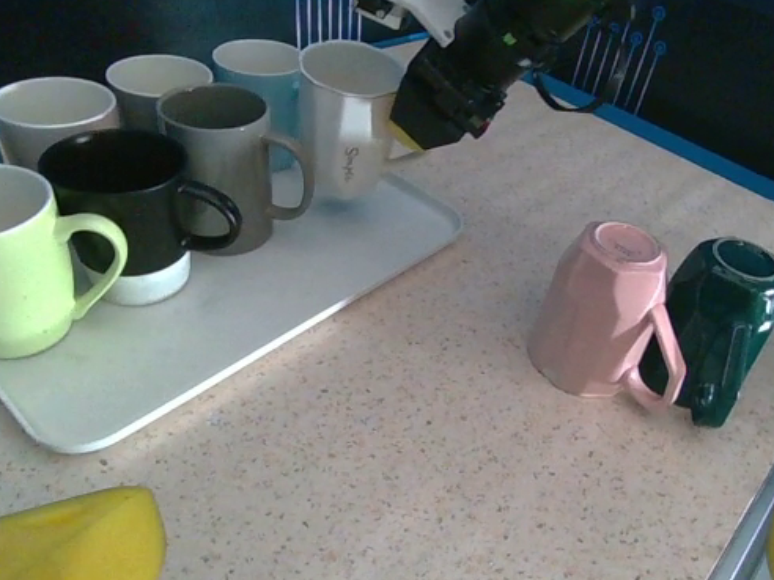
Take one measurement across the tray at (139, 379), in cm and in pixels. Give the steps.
Real size ≈ 37.2 cm
Edge pixels: (2, 402), (461, 228)
Size in the image = √((461 - 2)² + (402 - 228)²) = 491 px
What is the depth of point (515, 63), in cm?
39.6
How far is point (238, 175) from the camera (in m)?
0.455
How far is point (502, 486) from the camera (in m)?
0.382
